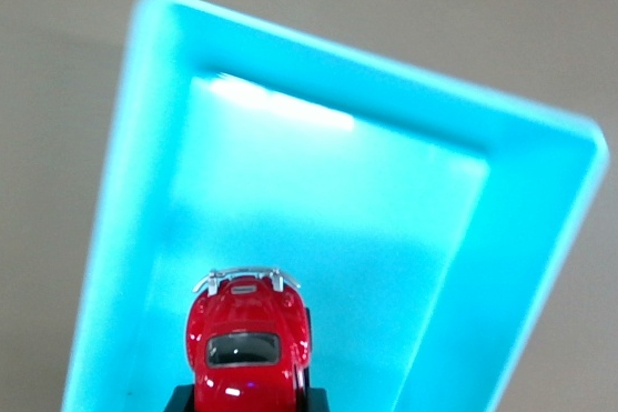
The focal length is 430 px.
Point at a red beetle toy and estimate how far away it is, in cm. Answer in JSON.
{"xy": [247, 367], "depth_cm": 13.8}
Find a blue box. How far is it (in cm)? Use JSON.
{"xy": [523, 289], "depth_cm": 24.3}
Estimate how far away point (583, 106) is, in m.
0.309
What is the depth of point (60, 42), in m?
0.298
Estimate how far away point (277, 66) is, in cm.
26.3
